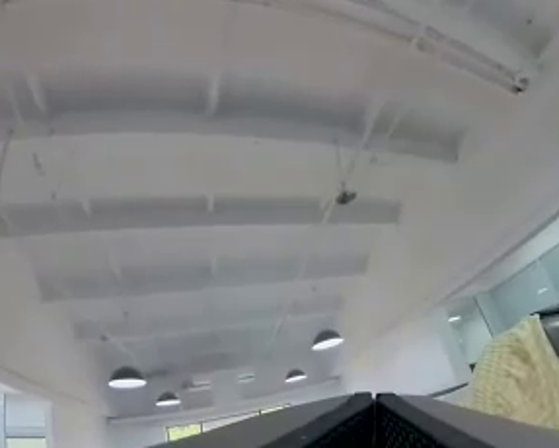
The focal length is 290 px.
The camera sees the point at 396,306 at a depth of 15 feet.
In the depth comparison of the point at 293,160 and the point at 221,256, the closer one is the point at 293,160.
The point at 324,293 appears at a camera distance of 20 feet.
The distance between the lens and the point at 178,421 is 23 feet.
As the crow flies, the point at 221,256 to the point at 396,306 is 10 feet.
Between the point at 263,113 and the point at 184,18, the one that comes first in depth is the point at 184,18.
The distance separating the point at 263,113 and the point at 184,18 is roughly 4 feet.
